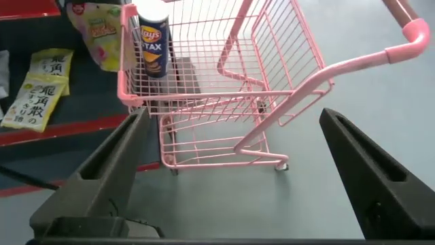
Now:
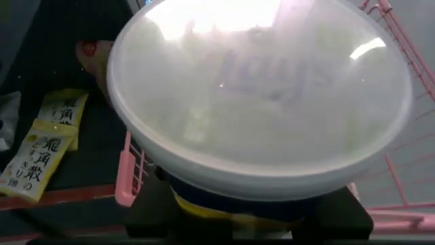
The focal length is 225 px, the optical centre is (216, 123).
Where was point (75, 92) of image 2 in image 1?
[61, 51]
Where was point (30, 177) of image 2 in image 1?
[33, 114]
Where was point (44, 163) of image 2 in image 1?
[43, 104]
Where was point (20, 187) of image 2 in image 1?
[25, 122]
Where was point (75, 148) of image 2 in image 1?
[68, 94]
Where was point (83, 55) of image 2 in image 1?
[73, 14]
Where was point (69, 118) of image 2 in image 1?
[59, 71]
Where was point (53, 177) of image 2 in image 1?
[52, 114]
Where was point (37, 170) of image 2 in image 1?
[39, 109]
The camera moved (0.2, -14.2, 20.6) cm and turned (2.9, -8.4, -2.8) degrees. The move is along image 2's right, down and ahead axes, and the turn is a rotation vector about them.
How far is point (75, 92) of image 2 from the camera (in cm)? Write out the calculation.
Match in image 1: (61, 51)
Lens distortion: small
Corrected for the turn = (61, 51) rotated by (-2.9, 8.4, 2.8) degrees = (110, 63)
Disparity in x = 110 − 75 = 35 px
Pixels from centre = 110 − 216 = -106 px
Depth = (focal length × move right − pixels from centre × move ahead) ÷ disparity = (225 × 0.2 − (-106) × 20.6) ÷ 35 = (45 − (-2183.6)) ÷ 35 = 2228.6 ÷ 35 = 63.7 cm
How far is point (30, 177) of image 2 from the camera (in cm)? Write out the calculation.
Match in image 1: (33, 114)
Lens distortion: small
Corrected for the turn = (33, 114) rotated by (-2.9, 8.4, 2.8) degrees = (83, 118)
Disparity in y = 118 − 177 = -59 px
Pixels from centre = 118 − 123 = -5 px
Depth = (focal length × move down − pixels from centre × move ahead) ÷ disparity = (225 × (-14.2) − (-5) × 20.6) ÷ (-59) = (-3195 − (-103)) ÷ (-59) = -3092 ÷ (-59) = 52.4 cm
